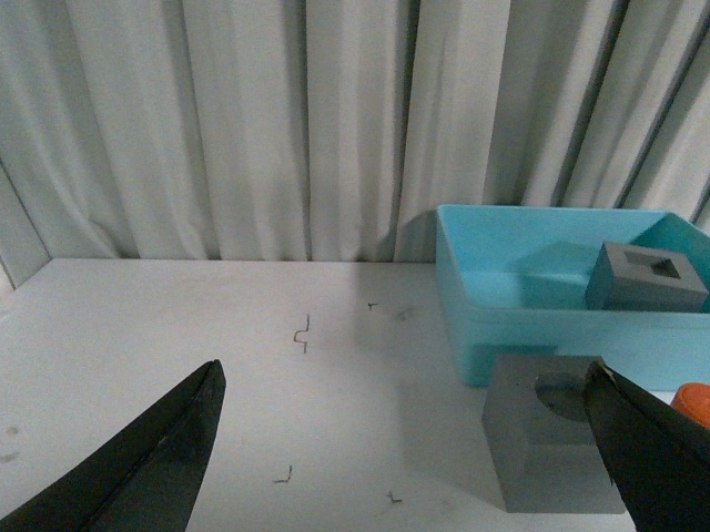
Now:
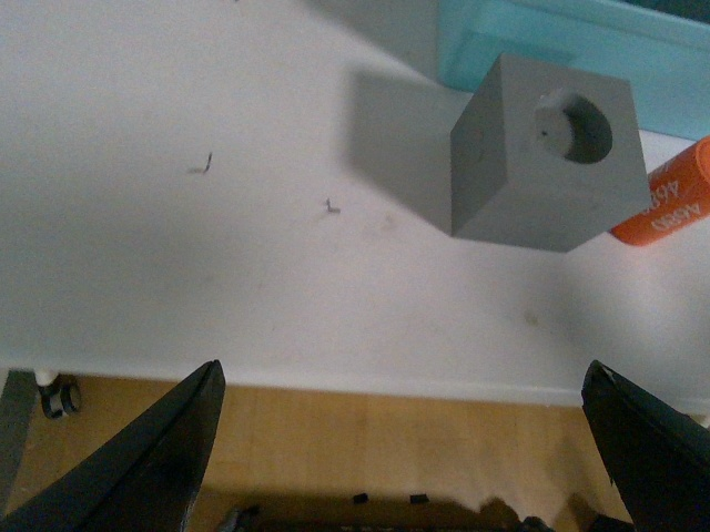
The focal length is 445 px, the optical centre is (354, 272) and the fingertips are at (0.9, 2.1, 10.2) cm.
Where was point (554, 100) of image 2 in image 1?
[549, 379]
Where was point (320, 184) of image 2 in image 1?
[381, 479]
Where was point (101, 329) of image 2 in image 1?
out of view
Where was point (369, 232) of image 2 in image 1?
[431, 516]
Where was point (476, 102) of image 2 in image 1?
[492, 392]
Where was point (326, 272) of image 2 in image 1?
out of view
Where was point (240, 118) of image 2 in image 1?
[312, 433]
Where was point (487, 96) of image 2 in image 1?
[498, 386]
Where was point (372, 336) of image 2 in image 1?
out of view
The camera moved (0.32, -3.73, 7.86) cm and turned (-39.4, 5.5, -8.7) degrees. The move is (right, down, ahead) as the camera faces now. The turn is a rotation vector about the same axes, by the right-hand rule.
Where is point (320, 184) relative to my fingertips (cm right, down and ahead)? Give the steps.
Match in image 1: (381, 479)
Lens distortion: small, but the shift is too small to rely on once the turn is undone
Estimated depth ≈ 30.8 cm
Right of the camera = (x − centre x) × depth / focal length = (320 − 354) × 30.8 / 445 = -2.4 cm
Down from the camera = (y − centre y) × depth / focal length = (184 − 272) × 30.8 / 445 = -6.1 cm
From the fingertips = (right, down, depth) − fingertips = (-2.4, -6.1, 30.8) − (0.9, 2.1, 10.2) = (-3.3, -8.2, 20.6) cm
Between the fingers? no
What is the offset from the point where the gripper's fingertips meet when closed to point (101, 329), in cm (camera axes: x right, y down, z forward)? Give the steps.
Match in image 1: out of view, so can't triangulate
Estimated depth ≈ 25.4 cm
Right of the camera ≈ -14.6 cm
Down from the camera ≈ 3.3 cm
From the fingertips = (right, down, depth) − fingertips = (-14.6, 3.3, 25.4) − (0.9, 2.1, 10.2) = (-15.5, 1.2, 15.2) cm
Between the fingers? no
